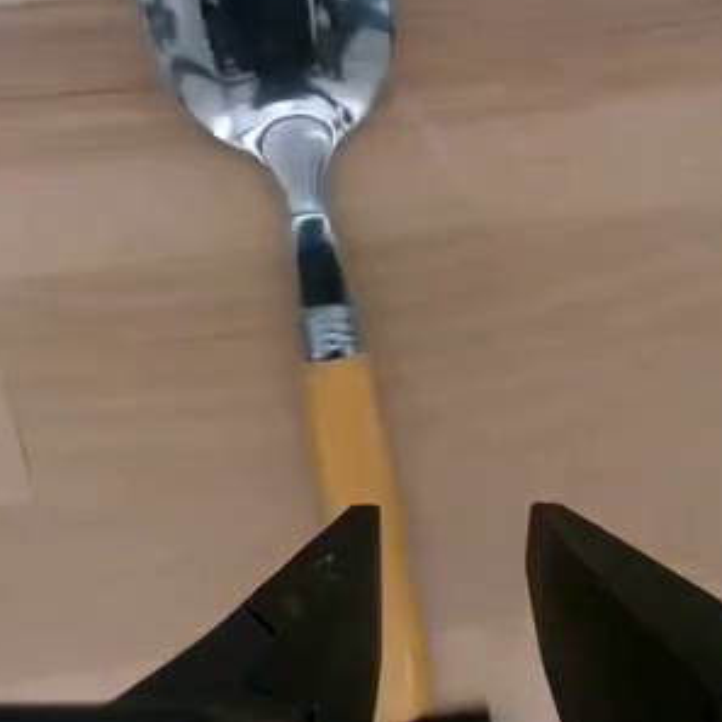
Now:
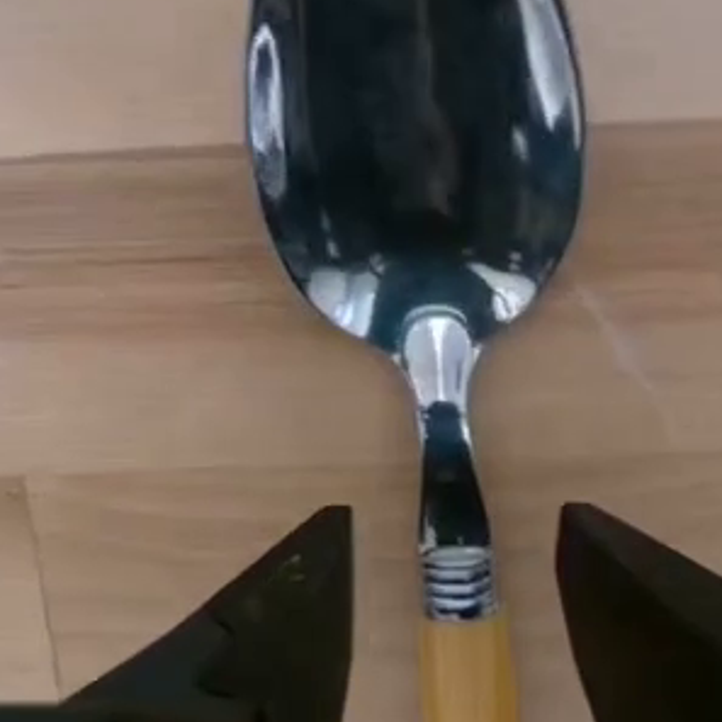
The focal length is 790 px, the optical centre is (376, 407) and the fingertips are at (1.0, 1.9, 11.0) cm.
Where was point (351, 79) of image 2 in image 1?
out of view
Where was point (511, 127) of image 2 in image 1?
out of view
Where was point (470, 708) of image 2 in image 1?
[348, 443]
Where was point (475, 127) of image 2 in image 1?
out of view
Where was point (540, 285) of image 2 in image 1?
[372, 96]
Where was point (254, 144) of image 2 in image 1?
out of view
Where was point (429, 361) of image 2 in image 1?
[292, 163]
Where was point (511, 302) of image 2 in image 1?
[351, 111]
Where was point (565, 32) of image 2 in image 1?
out of view
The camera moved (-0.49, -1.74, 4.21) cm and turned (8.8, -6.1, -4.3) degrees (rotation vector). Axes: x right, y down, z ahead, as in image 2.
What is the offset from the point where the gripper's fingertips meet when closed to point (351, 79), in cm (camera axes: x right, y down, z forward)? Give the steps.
In image 1: out of view, so can't triangulate
Depth ≈ 10.0 cm
Right of the camera = (x - centre x) × depth / focal length = (351 - 376) × 10.0 / 790 = -0.3 cm
Down from the camera = (y - centre y) × depth / focal length = (79 - 407) × 10.0 / 790 = -4.2 cm
From the fingertips = (right, down, depth) - fingertips = (-0.3, -4.2, 10.0) - (1.0, 1.9, 11.0) = (-1.3, -6.1, -1.0) cm
If I closed now, would that point be between the fingertips? no
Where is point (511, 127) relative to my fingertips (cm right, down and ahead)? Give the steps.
In image 1: out of view, so can't triangulate
Depth ≈ 10.1 cm
Right of the camera = (x - centre x) × depth / focal length = (511 - 376) × 10.1 / 790 = 1.7 cm
Down from the camera = (y - centre y) × depth / focal length = (127 - 407) × 10.1 / 790 = -3.6 cm
From the fingertips = (right, down, depth) - fingertips = (1.7, -3.6, 10.1) - (1.0, 1.9, 11.0) = (0.7, -5.5, -0.9) cm
If I closed now, would that point be between the fingertips? no
